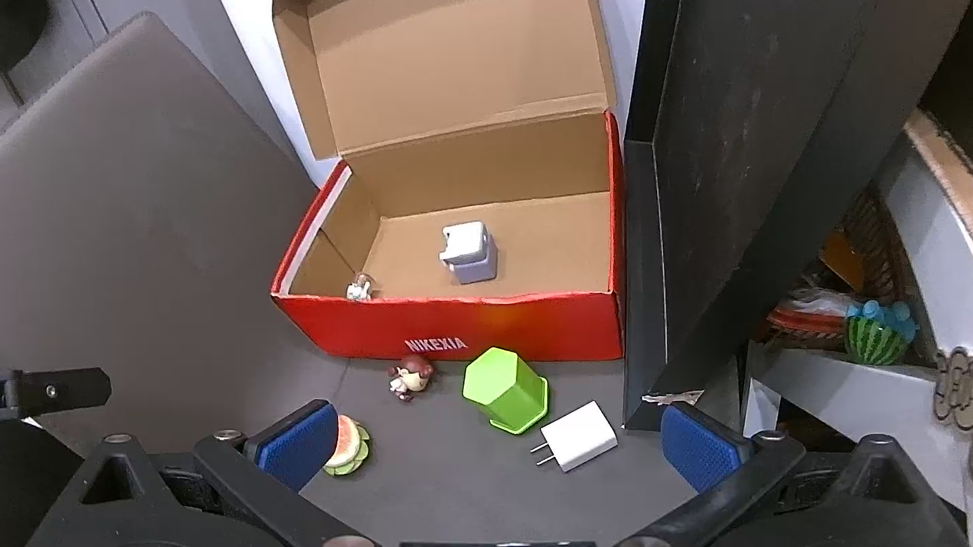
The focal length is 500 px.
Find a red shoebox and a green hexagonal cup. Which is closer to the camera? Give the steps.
Red shoebox: pixel (443, 54), depth ≈ 44.0 cm
Green hexagonal cup: pixel (504, 387), depth ≈ 34.7 cm
Depths: 34.7 < 44.0
Closer: green hexagonal cup
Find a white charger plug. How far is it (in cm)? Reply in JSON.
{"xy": [575, 439], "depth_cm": 33.9}
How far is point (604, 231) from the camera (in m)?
0.477
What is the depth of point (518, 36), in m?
0.413
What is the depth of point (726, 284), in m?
0.195
